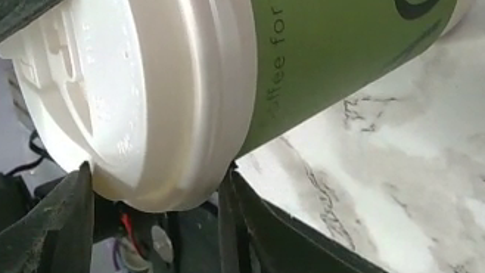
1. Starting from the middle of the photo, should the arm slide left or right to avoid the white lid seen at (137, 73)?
Right
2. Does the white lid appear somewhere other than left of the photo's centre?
No
